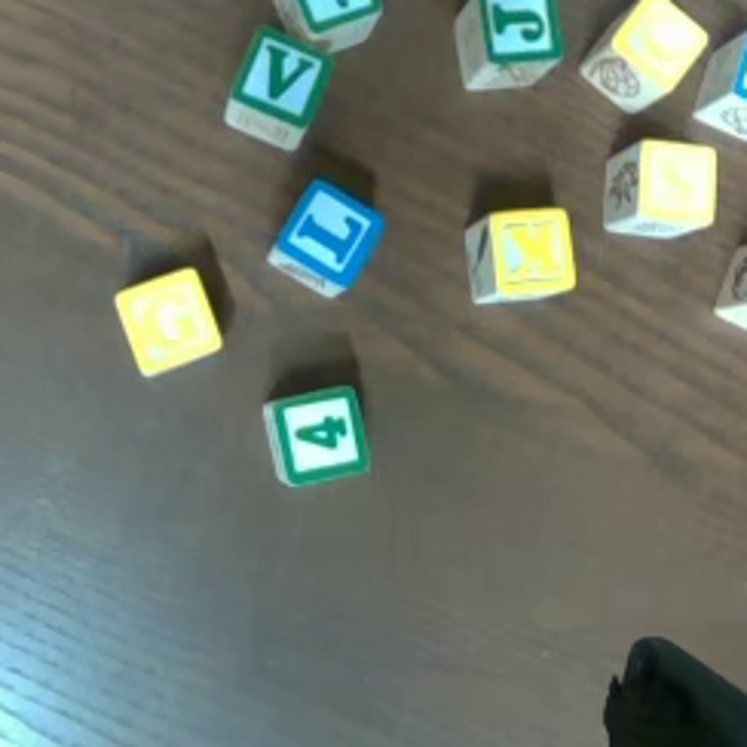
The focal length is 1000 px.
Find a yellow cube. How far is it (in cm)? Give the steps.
Position in the image: (160, 307)
Endpoints: (153, 278), (183, 362)
Apparent span = sqrt((183 - 153)^2 + (362 - 278)^2) = 89 px
Physical span: about 3.1 cm
Depth = focal length * physical span / apparent span = 1000 * 3.1 / 89 = 34.8 cm
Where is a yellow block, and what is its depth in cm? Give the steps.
Position in the image: (665, 41)
Endpoints: (628, 14), (689, 65)
Apparent span = sqrt((689 - 628)^2 + (65 - 14)^2) = 80 px
Physical span: about 3.0 cm
Depth = focal length * physical span / apparent span = 1000 * 3.0 / 80 = 37.5 cm
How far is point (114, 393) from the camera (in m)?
0.37
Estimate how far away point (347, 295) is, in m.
0.39
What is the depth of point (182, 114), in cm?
38.2
